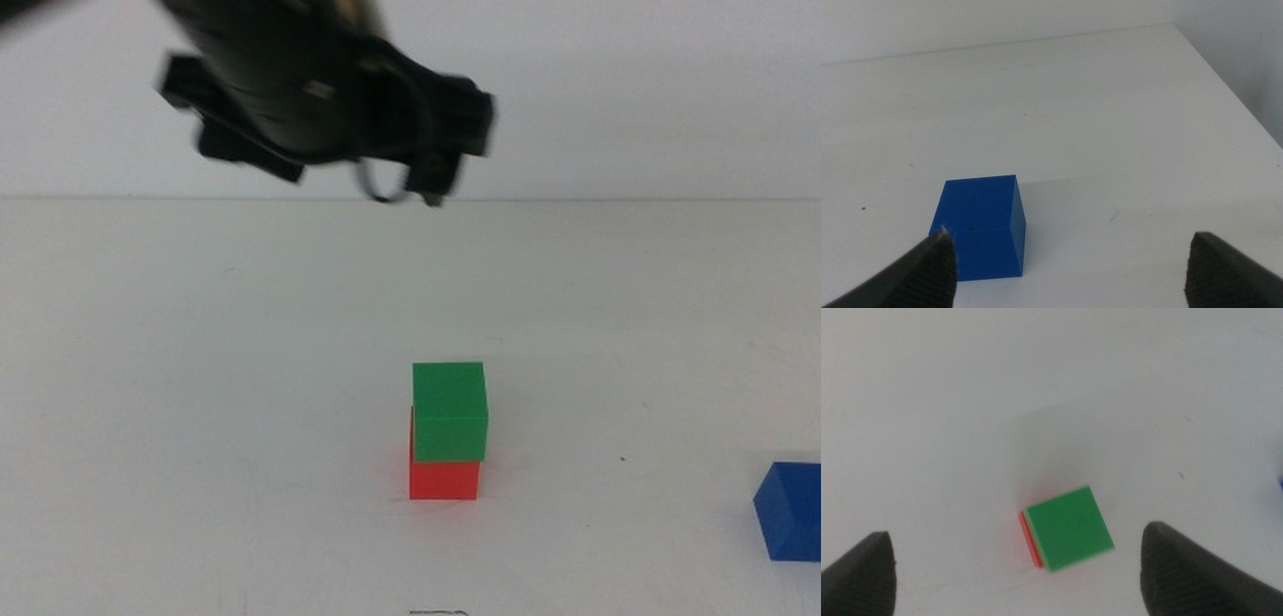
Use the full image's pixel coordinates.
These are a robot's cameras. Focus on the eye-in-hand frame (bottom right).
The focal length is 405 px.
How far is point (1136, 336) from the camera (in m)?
0.44
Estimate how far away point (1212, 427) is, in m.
0.41
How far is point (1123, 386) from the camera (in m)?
0.42
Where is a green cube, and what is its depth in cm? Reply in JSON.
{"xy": [1068, 528], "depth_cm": 27.3}
